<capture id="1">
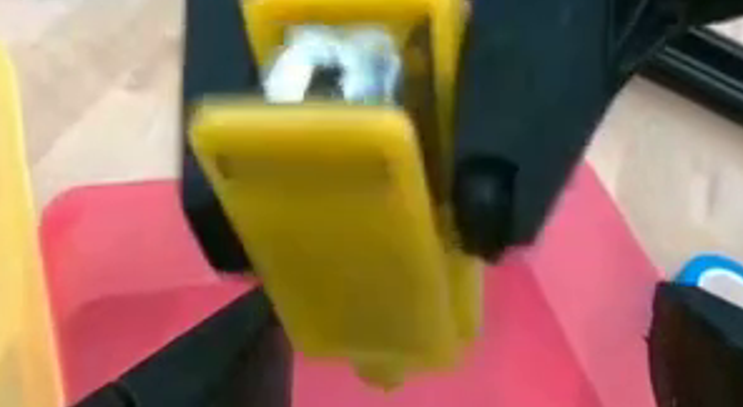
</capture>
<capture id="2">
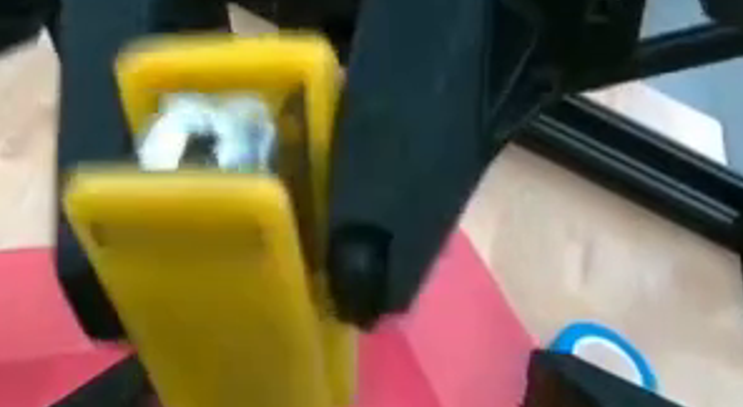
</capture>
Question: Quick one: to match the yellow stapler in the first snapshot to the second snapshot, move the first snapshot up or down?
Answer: down

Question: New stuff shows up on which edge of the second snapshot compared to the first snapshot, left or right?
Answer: right

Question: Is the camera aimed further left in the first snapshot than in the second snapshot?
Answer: yes

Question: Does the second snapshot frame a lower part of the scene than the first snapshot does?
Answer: no

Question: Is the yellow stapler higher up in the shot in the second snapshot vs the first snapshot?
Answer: no

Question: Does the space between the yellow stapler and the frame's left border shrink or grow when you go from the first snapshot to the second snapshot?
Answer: shrink

